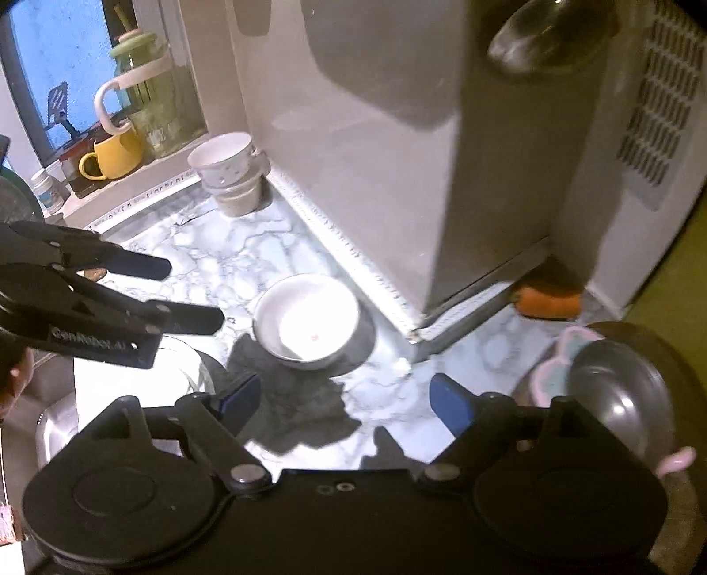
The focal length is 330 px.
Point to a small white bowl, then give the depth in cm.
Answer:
[307, 321], 40.7 cm

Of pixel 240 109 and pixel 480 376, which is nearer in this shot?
pixel 480 376

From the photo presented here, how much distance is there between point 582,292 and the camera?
1.190 ft

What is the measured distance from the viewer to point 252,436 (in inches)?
12.98

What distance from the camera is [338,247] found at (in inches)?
16.13

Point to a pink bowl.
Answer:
(553, 372)

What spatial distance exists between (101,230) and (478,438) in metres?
0.68

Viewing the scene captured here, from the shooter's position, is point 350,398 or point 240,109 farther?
point 240,109

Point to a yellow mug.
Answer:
[111, 155]

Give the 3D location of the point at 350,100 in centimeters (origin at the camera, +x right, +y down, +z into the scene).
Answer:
(0.2, -16.6, 23.7)

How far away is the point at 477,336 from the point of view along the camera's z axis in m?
0.39

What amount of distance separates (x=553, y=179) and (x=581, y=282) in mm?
163

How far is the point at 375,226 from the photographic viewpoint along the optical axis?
318mm

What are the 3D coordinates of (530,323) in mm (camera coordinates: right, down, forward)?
(243, 29, 391)

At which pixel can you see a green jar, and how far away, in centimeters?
[142, 89], 39.1 centimeters

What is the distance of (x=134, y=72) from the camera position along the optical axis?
13.73 inches

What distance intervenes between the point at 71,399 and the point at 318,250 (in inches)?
18.01

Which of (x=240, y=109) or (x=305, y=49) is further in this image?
(x=240, y=109)

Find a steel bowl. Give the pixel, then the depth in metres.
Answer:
(619,398), 0.202 metres

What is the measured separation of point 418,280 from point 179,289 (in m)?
0.36

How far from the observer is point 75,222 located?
1.498ft

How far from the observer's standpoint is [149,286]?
469 millimetres
